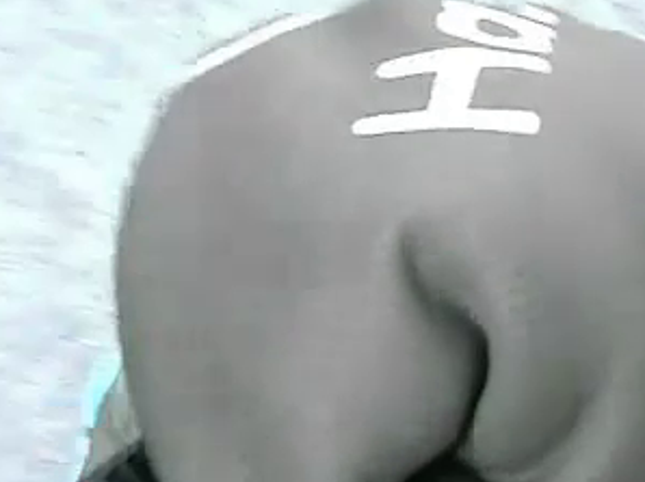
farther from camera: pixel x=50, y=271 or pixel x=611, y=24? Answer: pixel x=611, y=24
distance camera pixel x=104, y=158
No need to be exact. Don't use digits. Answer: thirty-two centimetres
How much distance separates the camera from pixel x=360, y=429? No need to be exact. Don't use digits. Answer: ten centimetres
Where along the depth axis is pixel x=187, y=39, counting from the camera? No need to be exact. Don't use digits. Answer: thirty-four centimetres
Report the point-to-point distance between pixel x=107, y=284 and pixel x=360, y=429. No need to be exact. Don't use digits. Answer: twenty-two centimetres
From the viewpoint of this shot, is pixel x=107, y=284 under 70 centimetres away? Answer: yes
